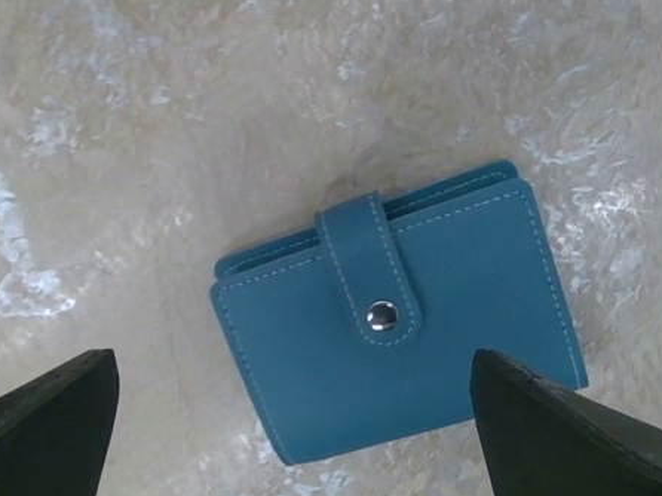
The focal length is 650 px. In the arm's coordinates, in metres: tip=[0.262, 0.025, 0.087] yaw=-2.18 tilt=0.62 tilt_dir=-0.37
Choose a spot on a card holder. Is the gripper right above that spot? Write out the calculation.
Card holder: pixel (361, 305)
Where the gripper would land: (324, 304)
Offset right in the image ≈ 0.011 m
Offset up in the image ≈ 0.002 m
Image right, in the arm's axes = (cos(yaw), sin(yaw)) = (cos(-2.18), sin(-2.18)) = (-0.572, -0.820)
Image up, in the arm's axes = (-sin(yaw), cos(yaw)) = (0.820, -0.572)
Move = offset right * image right + offset up * image up = 0.011 * (-0.572, -0.820) + 0.002 * (0.820, -0.572) = (-0.005, -0.010) m
Goal = tip + move = (0.262, 0.025) + (-0.005, -0.010) = (0.257, 0.015) m
Length of the move = sqrt((-0.005)^2 + (-0.010)^2) = 0.011 m
Lined up (within 0.02 m)? 0.011 < 0.02, so yes
